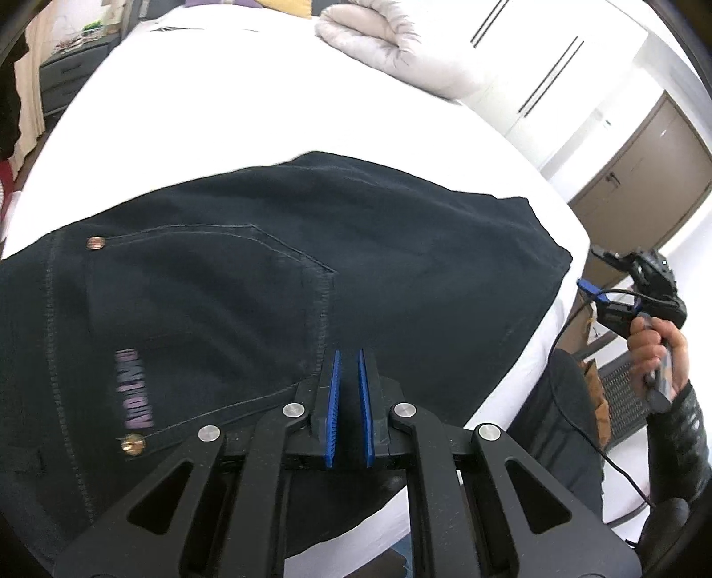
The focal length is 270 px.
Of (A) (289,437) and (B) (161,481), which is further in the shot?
(A) (289,437)

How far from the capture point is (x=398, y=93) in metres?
0.711

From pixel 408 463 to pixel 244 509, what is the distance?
4.7cm

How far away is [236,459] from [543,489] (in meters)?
0.084

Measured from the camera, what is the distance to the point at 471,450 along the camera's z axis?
6.7cm

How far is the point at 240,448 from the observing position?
67mm

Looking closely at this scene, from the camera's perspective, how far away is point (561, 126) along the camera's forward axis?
1.708 meters

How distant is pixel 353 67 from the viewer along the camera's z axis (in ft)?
2.445

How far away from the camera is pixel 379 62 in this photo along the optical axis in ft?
2.666

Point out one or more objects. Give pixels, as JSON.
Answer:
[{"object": "white bed", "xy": [249, 102]}]

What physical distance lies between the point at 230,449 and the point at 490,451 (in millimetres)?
74

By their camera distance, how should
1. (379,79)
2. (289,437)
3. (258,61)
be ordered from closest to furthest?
(289,437), (258,61), (379,79)

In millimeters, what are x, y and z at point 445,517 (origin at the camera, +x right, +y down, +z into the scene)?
(20, 48, 41)

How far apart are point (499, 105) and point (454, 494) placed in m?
3.112

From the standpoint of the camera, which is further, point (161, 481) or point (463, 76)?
point (463, 76)

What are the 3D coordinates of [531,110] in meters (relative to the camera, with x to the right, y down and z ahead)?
(1.777, -1.731, 1.837)

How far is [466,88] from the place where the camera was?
2.979 feet

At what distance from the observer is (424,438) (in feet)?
0.223
